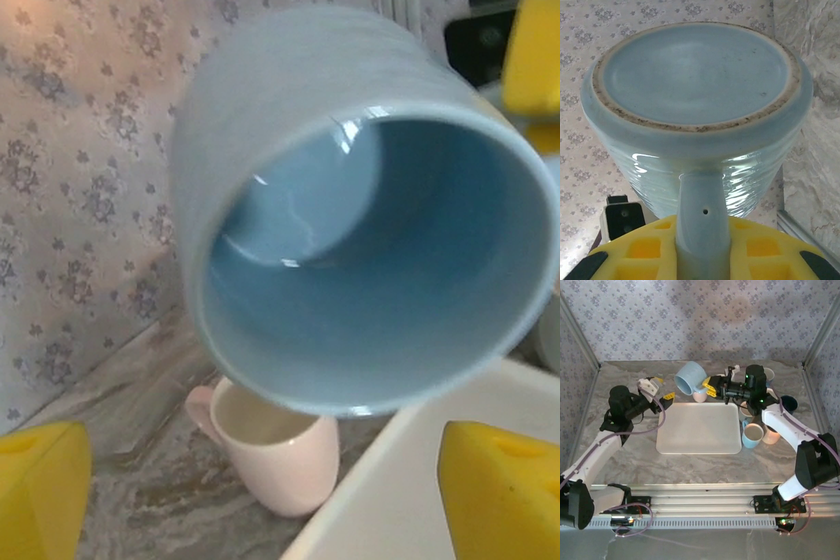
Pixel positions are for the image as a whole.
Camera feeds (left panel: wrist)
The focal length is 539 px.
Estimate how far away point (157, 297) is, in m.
0.622
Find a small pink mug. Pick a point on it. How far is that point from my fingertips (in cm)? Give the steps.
Where the fingertips would meet: pixel (263, 453), depth: about 9.3 cm
Small pink mug: pixel (270, 449), depth: about 32.3 cm
Ahead = object depth - fingertip depth = 32.3 - 9.3 = 23.0 cm
Right of the fingertips: about 0.7 cm
Down from the fingertips: about 8.4 cm
Total distance = sqrt(ahead^2 + right^2 + down^2) = sqrt(23.0^2 + 0.7^2 + 8.4^2) = 24.5 cm
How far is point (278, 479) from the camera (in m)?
0.344
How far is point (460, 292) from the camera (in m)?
0.160
